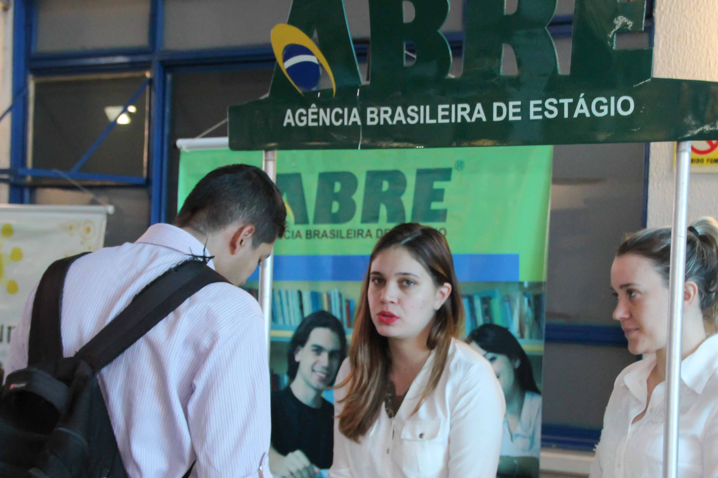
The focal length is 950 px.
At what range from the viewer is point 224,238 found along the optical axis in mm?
1828

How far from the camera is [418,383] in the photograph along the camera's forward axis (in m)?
2.34

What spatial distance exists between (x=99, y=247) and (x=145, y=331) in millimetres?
2903

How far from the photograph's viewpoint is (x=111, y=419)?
5.31ft

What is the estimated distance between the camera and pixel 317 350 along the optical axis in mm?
3571

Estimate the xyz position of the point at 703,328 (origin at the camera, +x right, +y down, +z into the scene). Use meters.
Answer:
(0.75, 0.19, 2.00)

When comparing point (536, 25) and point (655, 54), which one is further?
point (655, 54)

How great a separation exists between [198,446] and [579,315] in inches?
103

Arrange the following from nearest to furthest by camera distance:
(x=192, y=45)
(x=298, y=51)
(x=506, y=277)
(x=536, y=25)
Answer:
(x=536, y=25)
(x=298, y=51)
(x=506, y=277)
(x=192, y=45)

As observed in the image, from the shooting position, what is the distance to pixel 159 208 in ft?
16.1

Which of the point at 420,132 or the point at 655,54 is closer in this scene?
the point at 420,132

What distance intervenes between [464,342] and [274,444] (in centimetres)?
141

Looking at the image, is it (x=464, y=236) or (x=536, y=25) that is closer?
(x=536, y=25)

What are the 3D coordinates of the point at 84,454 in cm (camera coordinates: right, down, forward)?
(-43, 34, 149)

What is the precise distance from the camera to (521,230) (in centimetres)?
316

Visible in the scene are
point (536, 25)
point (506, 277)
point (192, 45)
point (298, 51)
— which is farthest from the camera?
point (192, 45)

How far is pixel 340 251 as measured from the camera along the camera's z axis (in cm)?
347

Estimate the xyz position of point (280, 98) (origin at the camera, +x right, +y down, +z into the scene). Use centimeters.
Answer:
(-18, -32, 221)

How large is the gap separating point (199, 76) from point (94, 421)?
3.63 meters

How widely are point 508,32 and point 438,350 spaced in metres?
0.87

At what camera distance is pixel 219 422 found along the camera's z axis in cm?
160

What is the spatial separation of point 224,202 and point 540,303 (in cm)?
157

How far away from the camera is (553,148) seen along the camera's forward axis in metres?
3.73
